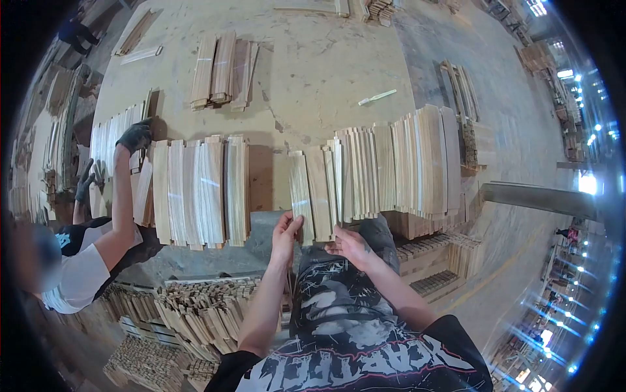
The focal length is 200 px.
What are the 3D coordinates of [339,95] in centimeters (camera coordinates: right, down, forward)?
(7.9, -30.0, 51.9)

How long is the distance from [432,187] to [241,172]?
0.402 m

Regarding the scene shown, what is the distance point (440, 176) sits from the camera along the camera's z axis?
352 mm

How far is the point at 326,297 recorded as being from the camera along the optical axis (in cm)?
42.0

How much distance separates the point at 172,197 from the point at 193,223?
0.078 metres

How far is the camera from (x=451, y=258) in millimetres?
1228

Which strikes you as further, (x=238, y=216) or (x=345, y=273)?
(x=345, y=273)

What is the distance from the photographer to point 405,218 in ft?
3.881

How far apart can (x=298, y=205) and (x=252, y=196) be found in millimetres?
128

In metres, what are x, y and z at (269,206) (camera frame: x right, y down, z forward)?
(-0.112, 0.016, 0.525)

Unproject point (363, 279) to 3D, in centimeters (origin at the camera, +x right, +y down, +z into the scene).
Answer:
(13.2, 20.3, 47.1)

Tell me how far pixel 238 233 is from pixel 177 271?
136.8cm

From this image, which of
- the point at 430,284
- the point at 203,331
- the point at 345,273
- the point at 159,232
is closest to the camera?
the point at 159,232

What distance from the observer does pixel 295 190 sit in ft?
1.659

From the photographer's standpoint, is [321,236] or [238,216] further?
[321,236]

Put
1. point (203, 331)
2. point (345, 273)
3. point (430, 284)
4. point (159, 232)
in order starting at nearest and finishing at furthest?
point (159, 232), point (345, 273), point (203, 331), point (430, 284)

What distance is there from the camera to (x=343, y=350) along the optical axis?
0.764 ft

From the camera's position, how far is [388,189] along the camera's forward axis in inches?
20.27

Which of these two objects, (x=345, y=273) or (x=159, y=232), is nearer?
(x=159, y=232)

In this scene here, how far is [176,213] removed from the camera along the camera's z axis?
0.379 metres

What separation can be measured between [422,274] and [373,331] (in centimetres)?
119.8

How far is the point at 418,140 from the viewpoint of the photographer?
38.7 cm

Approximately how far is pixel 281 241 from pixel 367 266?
0.216 meters
